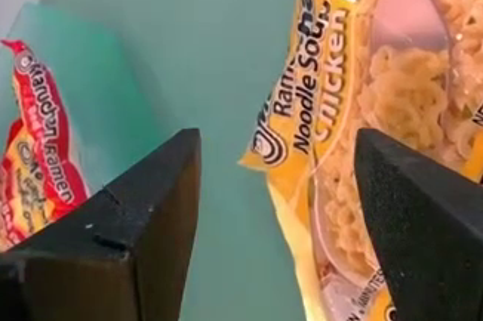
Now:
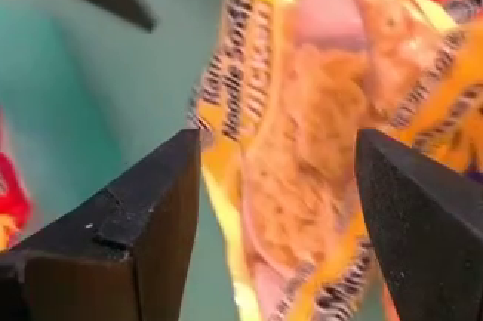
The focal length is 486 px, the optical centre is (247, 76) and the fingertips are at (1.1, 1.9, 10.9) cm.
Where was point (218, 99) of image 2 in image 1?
[290, 111]
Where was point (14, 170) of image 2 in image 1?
[80, 179]
